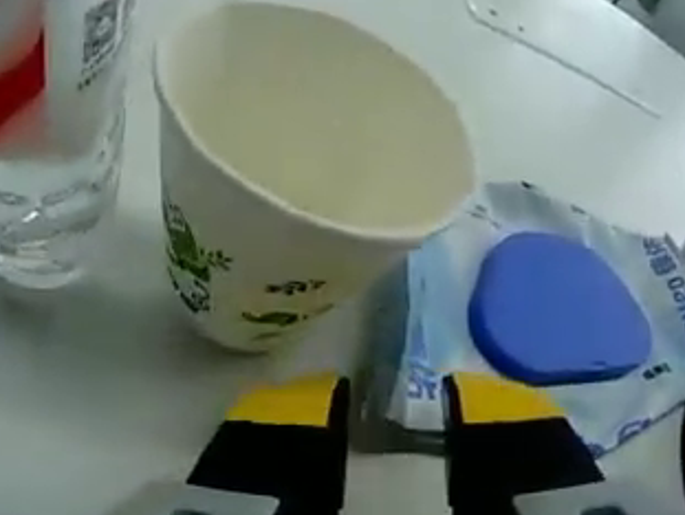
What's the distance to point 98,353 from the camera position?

4.8 in

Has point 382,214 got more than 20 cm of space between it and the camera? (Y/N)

N

